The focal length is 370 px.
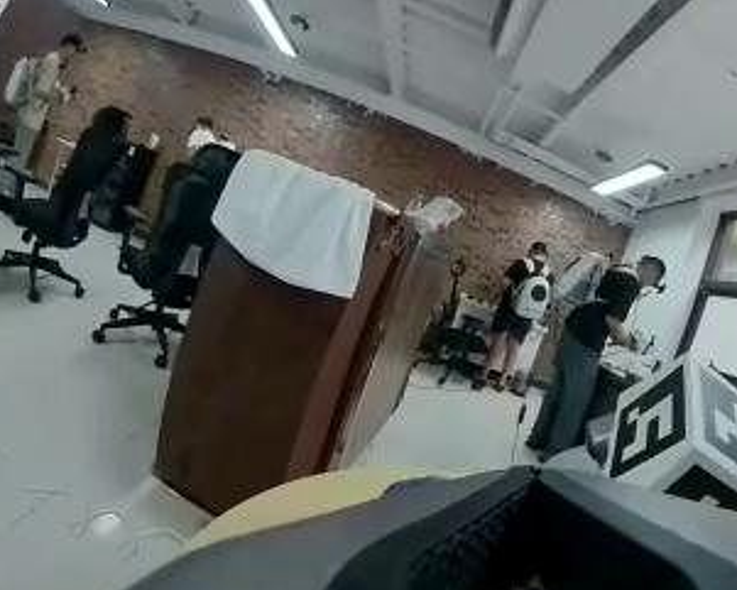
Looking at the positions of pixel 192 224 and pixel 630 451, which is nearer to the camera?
pixel 630 451

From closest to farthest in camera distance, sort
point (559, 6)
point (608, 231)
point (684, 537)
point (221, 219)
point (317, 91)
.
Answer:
1. point (684, 537)
2. point (221, 219)
3. point (559, 6)
4. point (608, 231)
5. point (317, 91)

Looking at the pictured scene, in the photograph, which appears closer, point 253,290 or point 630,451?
point 630,451

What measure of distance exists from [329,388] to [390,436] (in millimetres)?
1182

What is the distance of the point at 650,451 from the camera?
0.118 meters

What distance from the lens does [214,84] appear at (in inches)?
179.48

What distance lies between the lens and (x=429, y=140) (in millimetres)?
4180

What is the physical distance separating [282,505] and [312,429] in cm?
62.3

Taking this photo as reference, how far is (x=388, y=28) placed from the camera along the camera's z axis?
2883mm

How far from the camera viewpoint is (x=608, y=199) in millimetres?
3768

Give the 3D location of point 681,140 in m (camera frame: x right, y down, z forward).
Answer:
(2.584, -1.427, 2.253)

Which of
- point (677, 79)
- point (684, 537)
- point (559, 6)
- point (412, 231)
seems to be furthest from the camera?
point (677, 79)

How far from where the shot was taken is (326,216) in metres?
0.798

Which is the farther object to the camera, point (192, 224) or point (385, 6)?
point (385, 6)

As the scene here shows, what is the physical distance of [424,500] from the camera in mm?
83

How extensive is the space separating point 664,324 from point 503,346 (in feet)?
5.550

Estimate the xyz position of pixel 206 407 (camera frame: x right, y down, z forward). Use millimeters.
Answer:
(-410, 269, 945)

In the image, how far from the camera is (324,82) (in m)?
4.326

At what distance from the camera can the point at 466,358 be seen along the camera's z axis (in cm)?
348.7

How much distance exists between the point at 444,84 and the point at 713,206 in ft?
10.319

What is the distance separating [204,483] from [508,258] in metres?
3.810

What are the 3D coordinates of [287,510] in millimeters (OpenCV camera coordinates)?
(-89, 202, 347)

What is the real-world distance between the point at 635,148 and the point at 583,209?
115.0 cm
